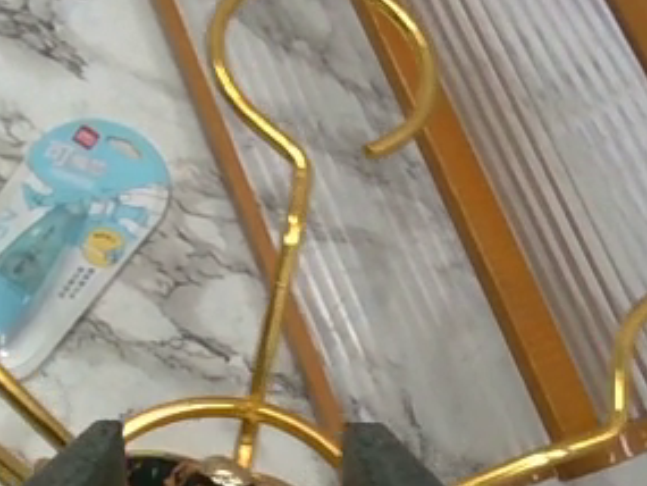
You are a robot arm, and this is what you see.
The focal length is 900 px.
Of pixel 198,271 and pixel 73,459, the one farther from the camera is pixel 198,271.
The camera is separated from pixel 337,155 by 540 millimetres.
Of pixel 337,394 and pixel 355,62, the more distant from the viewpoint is pixel 355,62.
